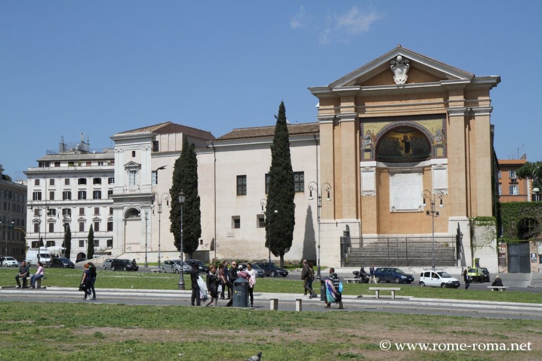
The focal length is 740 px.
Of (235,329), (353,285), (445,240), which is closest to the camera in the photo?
(235,329)

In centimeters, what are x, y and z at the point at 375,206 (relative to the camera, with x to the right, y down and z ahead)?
(885, 224, 6297)

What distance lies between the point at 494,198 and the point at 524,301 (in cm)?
3517

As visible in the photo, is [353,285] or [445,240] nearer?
[353,285]

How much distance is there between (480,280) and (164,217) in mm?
36634

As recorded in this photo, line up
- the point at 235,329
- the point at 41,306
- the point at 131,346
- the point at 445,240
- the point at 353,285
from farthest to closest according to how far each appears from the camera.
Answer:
the point at 445,240
the point at 353,285
the point at 41,306
the point at 235,329
the point at 131,346

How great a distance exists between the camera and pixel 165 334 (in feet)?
56.5

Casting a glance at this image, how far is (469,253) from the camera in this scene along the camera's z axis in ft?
195

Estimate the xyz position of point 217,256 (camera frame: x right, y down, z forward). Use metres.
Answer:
(-5.31, 7.54, 73.56)

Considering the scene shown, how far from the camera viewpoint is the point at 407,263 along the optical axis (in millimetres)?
58219

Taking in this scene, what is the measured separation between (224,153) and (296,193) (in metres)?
9.05

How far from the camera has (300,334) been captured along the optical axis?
1759 cm

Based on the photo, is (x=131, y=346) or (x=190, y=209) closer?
(x=131, y=346)

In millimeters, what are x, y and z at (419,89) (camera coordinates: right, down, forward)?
(12376, -7633, 62000)

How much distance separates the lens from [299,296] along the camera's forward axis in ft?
102

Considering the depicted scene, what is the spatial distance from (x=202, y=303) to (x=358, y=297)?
23.6 ft

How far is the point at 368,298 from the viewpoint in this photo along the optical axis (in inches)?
1199

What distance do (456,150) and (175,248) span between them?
30.2 m

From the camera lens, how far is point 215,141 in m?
74.2

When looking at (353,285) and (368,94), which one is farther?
(368,94)

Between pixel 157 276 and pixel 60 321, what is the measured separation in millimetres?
28366

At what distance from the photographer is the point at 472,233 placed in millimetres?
59844

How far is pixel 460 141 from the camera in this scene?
60.6m
